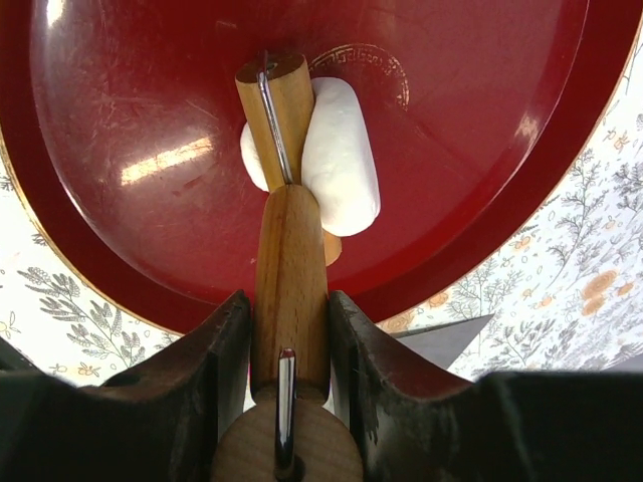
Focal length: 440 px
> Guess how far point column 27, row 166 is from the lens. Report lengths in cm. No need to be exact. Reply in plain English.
I'd estimate 16 centimetres.
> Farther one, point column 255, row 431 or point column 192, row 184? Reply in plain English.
Point column 192, row 184 is farther.
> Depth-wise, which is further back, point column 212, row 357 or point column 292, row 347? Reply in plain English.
Point column 292, row 347.
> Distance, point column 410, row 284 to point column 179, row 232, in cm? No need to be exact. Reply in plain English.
It comes to 17 centimetres.
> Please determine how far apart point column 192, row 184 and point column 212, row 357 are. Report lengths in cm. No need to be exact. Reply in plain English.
Roughly 15 centimetres in a straight line.
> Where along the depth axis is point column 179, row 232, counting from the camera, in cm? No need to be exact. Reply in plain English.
Roughly 23 centimetres.
